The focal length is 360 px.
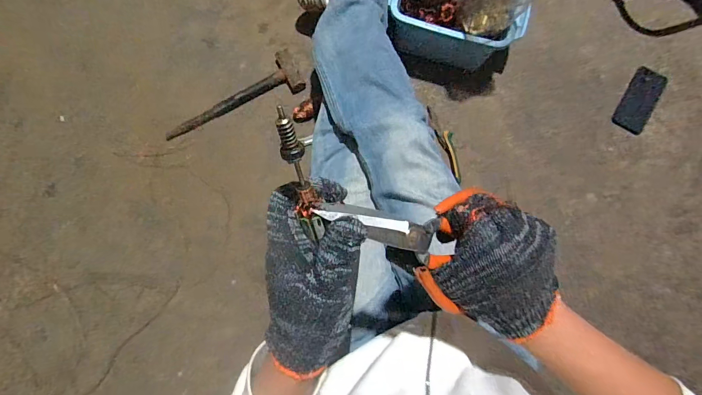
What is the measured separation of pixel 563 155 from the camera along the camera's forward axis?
0.870 meters

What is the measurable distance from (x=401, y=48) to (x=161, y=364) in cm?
92.2

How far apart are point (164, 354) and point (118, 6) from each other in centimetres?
87.3

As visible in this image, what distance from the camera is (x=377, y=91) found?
63.0 cm

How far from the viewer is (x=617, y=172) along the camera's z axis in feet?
2.879

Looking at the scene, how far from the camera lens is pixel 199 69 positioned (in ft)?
2.940

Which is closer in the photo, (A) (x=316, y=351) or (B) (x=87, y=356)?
(A) (x=316, y=351)

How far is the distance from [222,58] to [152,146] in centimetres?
28.1

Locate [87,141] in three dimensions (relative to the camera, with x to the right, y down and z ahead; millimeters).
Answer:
(-663, -140, 897)

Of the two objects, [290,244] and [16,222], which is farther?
[16,222]

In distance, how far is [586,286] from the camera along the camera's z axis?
94.0cm

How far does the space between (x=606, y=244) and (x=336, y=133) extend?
75.2cm

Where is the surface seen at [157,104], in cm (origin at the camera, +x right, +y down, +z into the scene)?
(-47.5, -22.9, 87.8)

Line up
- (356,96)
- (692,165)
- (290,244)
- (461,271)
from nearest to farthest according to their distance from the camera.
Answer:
(290,244) → (461,271) → (356,96) → (692,165)

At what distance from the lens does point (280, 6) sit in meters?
0.903

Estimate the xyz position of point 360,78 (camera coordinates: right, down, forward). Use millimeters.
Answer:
(17, -218, 651)

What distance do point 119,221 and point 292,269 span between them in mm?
839

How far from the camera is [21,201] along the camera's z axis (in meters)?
0.892

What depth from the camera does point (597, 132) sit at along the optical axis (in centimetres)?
86.2

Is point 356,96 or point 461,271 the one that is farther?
point 356,96

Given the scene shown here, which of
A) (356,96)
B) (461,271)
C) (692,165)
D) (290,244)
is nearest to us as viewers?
(290,244)

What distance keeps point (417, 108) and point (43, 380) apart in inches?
41.83

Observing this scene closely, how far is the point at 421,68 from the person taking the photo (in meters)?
0.856
